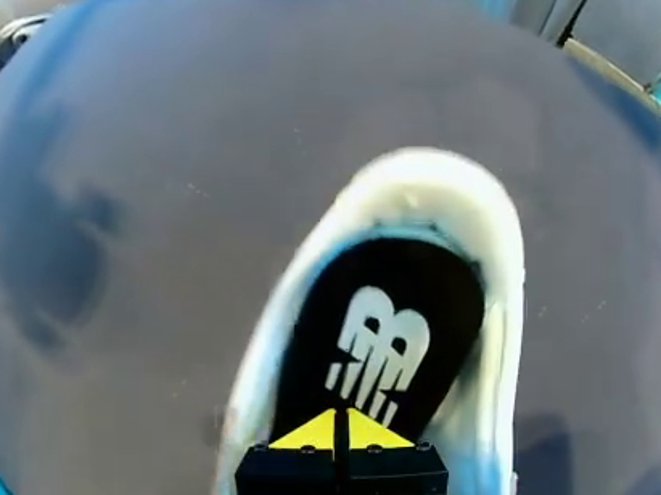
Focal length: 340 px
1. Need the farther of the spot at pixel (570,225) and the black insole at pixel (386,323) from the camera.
the spot at pixel (570,225)
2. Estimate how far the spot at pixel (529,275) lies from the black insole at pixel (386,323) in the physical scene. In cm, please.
13.7 cm
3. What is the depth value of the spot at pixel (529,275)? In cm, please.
18.4 cm
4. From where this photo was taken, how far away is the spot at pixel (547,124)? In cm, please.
22.4 cm
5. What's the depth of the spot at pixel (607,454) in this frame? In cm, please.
13.7 cm
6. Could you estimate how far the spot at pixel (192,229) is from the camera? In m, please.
0.207 m
